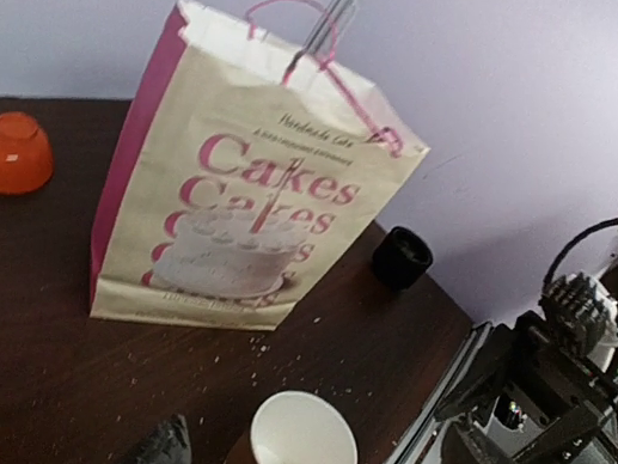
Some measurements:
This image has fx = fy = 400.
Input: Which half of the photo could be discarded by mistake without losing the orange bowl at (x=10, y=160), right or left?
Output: right
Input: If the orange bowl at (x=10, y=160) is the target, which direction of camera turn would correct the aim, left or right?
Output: left
